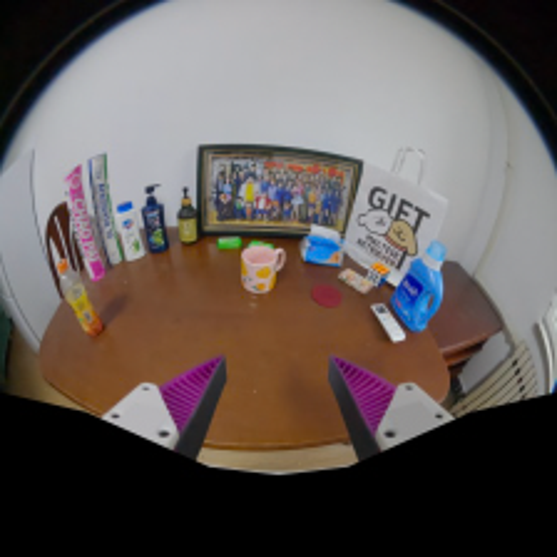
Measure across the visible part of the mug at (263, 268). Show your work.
Real size ≈ 13.3 cm
Opposite edges: (263, 244), (263, 292)
Apparent size = 292 - 244 = 48 px
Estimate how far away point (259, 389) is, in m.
0.377
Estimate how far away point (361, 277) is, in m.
0.671
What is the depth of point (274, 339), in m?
0.476
